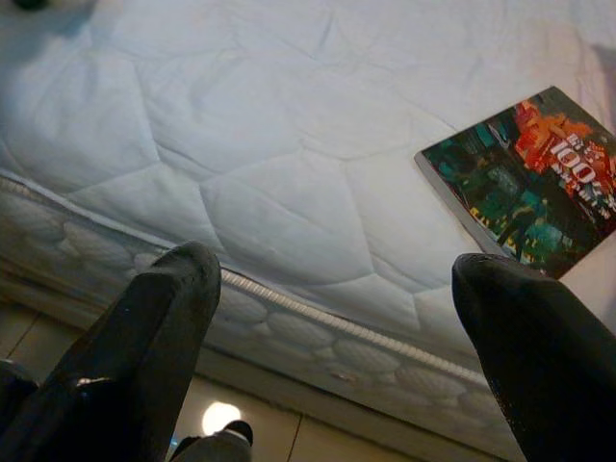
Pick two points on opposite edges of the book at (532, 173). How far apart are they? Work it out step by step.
Physical size ≈ 13.2 cm
Edges: (490, 119), (592, 249)
Size in the image = √((592 − 490)² + (249 − 119)²) = 165 px
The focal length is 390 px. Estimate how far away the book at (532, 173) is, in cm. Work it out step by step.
Distance from the camera = focal length × physical size ÷ size in the image = 390 × 13.2 ÷ 165 = 31.2 cm
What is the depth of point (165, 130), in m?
0.296
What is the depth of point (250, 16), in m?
0.348
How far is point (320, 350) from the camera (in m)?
0.402
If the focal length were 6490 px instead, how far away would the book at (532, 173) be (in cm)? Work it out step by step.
Distance from the camera = focal length × physical size ÷ size in the image = 6490 × 13.2 ÷ 165 = 519.2 cm
